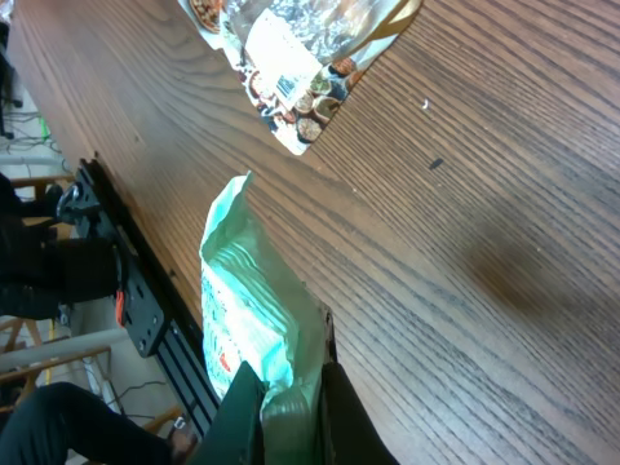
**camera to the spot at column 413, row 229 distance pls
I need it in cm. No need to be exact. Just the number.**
24

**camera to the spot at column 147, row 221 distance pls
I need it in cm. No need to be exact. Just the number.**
45

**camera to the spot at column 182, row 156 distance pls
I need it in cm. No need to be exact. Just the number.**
40

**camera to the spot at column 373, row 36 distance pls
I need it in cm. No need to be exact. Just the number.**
24

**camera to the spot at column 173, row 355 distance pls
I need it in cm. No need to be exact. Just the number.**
40

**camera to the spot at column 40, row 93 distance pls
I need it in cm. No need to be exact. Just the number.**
66

